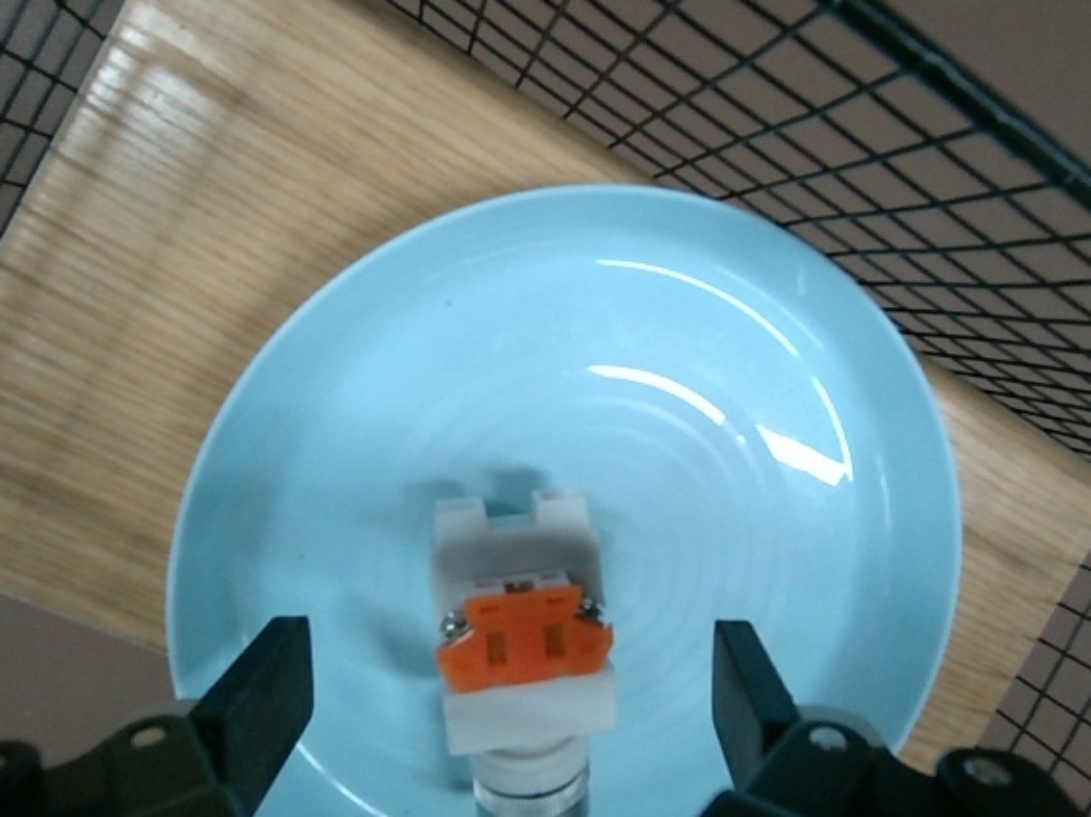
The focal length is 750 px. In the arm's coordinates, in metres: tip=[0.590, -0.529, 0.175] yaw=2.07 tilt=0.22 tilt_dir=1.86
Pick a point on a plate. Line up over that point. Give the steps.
Plate: pixel (643, 348)
Going straight down, the gripper lands at: (511, 666)
Offset right in the picture ≈ 0.036 m
Offset up in the picture ≈ 0.068 m
Picture right, in the arm's axes = (cos(yaw), sin(yaw)) = (cos(2.07), sin(2.07)) = (-0.479, 0.878)
Picture up, in the arm's axes = (-sin(yaw), cos(yaw)) = (-0.878, -0.479)
Move = offset right * picture right + offset up * picture up = 0.036 * (-0.479, 0.878) + 0.068 * (-0.878, -0.479) = (-0.077, -0.001) m
Goal = tip + move = (0.590, -0.529) + (-0.077, -0.001) = (0.513, -0.530) m
Distance to move = sqrt((-0.077)^2 + (-0.001)^2) = 0.077 m
Lined up before moving (within 0.02 m)? 0.077 >= 0.02, so no
